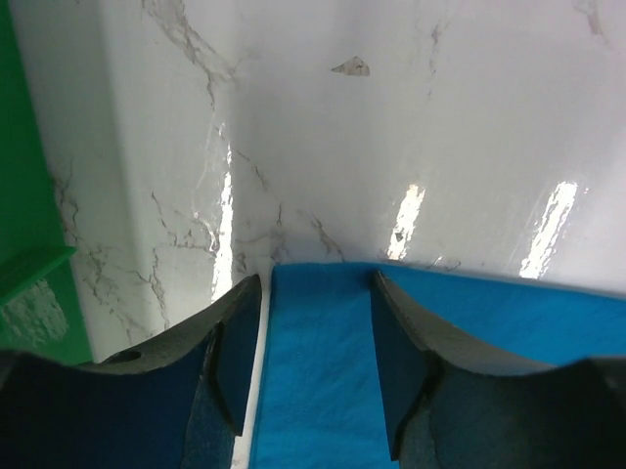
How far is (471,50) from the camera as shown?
120mm

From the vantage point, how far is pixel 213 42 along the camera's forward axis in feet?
0.386

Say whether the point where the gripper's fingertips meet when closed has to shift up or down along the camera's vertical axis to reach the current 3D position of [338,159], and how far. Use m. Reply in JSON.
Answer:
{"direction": "up", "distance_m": 0.045}

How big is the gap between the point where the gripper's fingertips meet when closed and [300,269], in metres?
0.008

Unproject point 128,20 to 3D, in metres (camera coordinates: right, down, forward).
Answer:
(-0.057, -0.065, 0.114)

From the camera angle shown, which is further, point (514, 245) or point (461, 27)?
point (514, 245)

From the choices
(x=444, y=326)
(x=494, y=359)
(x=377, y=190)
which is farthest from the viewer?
(x=377, y=190)

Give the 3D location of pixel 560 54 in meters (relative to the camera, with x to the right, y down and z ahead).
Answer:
(0.078, -0.058, 0.121)

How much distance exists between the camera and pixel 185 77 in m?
0.121

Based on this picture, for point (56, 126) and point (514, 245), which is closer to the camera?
point (56, 126)

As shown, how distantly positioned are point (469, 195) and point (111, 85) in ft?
0.418

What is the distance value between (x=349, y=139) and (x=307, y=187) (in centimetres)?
2.2

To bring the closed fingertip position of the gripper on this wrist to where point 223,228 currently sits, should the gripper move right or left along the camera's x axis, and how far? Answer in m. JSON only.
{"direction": "left", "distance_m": 0.034}

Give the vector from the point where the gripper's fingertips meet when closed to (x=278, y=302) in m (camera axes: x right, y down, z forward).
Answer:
(-0.014, 0.008, 0.005)

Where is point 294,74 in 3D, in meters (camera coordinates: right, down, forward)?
(-0.007, -0.052, 0.122)

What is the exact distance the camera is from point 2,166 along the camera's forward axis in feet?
0.353

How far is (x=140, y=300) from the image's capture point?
0.154m

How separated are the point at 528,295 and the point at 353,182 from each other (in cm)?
8.8

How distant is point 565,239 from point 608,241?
0.058ft

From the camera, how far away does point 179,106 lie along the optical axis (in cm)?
12.5

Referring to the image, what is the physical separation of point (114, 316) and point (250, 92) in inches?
4.17

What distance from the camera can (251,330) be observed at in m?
0.128

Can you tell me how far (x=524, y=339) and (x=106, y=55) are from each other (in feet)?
0.629

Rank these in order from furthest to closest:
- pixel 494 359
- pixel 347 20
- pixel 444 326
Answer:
pixel 347 20 → pixel 444 326 → pixel 494 359

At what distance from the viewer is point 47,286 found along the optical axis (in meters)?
0.126

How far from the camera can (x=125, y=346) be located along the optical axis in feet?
0.534

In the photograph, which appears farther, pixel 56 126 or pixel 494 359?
pixel 56 126
